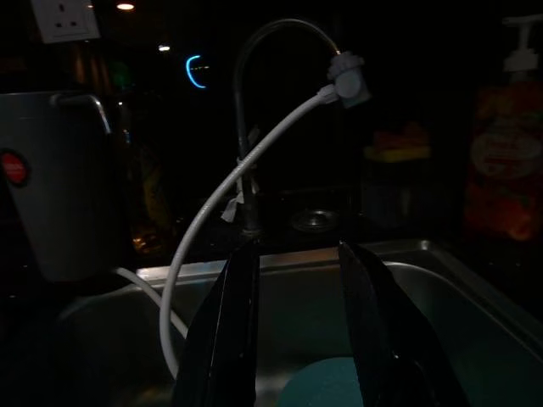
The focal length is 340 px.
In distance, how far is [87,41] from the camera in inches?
20.08

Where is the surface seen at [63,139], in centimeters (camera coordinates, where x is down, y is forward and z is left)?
(-6.7, 40.3, 24.1)

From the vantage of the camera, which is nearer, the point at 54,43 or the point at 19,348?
the point at 19,348

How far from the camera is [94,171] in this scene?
439mm

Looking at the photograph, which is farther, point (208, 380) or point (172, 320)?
point (172, 320)

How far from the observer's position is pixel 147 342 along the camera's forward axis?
0.48 metres

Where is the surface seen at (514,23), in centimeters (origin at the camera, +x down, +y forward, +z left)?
(-20.1, 40.4, -28.3)

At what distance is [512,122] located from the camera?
424 millimetres

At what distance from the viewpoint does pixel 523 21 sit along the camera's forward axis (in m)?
0.40

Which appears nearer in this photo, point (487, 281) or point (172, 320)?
point (487, 281)

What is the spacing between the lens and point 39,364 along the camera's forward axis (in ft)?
1.26

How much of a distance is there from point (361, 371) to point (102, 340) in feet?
1.54

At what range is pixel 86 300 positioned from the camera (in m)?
0.47

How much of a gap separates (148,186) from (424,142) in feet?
1.31

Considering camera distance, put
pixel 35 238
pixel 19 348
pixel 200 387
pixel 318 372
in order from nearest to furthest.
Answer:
pixel 200 387 → pixel 19 348 → pixel 35 238 → pixel 318 372

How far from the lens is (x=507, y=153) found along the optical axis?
1.421 ft

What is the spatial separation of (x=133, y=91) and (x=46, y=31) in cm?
15.9

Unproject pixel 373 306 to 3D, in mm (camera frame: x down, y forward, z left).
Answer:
(25, 79, -23)

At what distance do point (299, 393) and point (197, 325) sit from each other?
1.577 ft

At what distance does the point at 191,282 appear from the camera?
48.7 cm

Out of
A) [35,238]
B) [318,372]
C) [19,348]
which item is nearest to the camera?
[19,348]

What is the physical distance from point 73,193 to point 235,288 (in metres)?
0.41

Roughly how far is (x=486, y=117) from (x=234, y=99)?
331 millimetres
